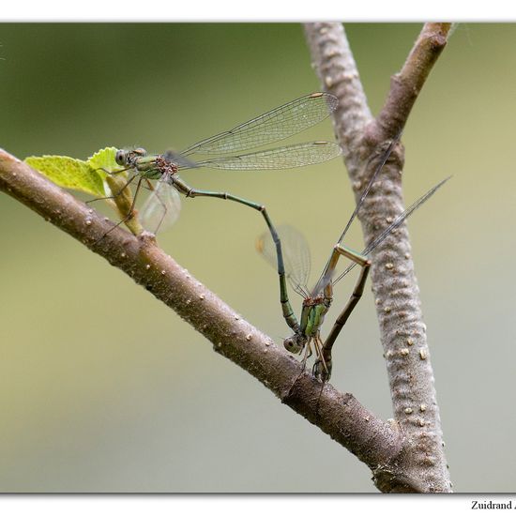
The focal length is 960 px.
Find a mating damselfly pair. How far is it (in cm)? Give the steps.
Pixel: (272, 242)
Edges: (202, 141), (356, 301)
Span in pixels = √((356 − 202)² + (301 − 141)²) = 222 px
Physical span ≈ 3.7 cm
Distance from the camera = focal length × physical span / span in pixels = 960 × 3.7 / 222 = 16.0 cm
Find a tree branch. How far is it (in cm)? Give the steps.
Pixel: (391, 249)
Edges: (339, 23), (421, 489)
Span in pixels = √((421 − 339)² + (489 − 23)²) = 473 px
Physical span ≈ 7.1 cm
Distance from the camera = focal length × physical span / span in pixels = 960 × 7.1 / 473 = 14.4 cm
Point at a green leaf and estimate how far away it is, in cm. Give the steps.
Pixel: (69, 173)
Edges: (27, 158), (103, 186)
Span in pixels = √((103 − 27)² + (186 − 158)²) = 81 px
Physical span ≈ 1.1 cm
Distance from the camera = focal length × physical span / span in pixels = 960 × 1.1 / 81 = 13.0 cm
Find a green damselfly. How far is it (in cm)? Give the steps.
Pixel: (325, 281)
Edges: (289, 349), (398, 137)
Span in pixels = √((398 − 289)² + (349 − 137)²) = 238 px
Physical span ≈ 3.5 cm
Distance from the camera = focal length × physical span / span in pixels = 960 × 3.5 / 238 = 14.1 cm
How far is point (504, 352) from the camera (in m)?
0.188
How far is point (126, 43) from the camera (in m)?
0.195
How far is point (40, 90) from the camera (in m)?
0.196
